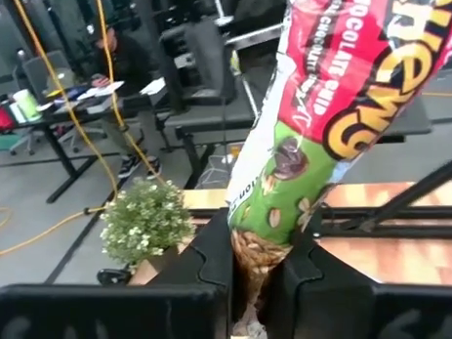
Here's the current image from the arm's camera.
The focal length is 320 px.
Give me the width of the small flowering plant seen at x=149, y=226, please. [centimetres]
18.7
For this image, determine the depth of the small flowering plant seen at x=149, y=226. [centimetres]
61.8
